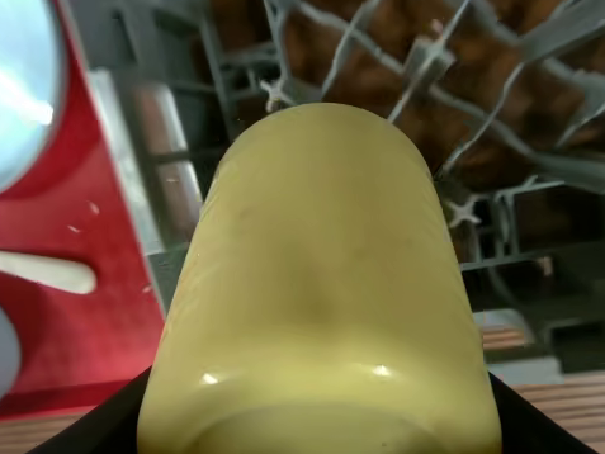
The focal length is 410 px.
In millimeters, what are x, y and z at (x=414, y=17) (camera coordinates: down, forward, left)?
(-103, 200, -55)

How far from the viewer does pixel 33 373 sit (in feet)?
1.014

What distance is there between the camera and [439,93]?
0.202m

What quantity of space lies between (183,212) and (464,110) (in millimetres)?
142

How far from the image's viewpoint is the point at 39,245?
28.0 centimetres

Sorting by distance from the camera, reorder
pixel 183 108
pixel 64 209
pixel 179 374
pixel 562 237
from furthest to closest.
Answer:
1. pixel 64 209
2. pixel 562 237
3. pixel 183 108
4. pixel 179 374

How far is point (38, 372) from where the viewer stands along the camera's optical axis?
308 mm

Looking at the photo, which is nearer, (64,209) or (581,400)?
(581,400)

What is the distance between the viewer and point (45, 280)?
279 millimetres

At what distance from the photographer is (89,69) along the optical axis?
0.456 feet

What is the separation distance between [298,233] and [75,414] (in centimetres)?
30.8

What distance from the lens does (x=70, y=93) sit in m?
0.248

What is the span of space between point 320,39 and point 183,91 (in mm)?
78

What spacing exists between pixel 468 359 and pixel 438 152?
167 mm

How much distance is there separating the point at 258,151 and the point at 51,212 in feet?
0.768

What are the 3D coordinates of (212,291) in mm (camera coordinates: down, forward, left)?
(11, 69, 15)

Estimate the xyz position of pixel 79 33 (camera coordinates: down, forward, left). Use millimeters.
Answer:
(-64, 138, 74)

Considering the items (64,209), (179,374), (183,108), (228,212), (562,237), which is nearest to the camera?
(179,374)

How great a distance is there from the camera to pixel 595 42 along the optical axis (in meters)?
0.186

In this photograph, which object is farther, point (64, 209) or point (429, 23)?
point (64, 209)

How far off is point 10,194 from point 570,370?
0.323 metres

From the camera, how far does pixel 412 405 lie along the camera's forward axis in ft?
0.186

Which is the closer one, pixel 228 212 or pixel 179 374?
pixel 179 374
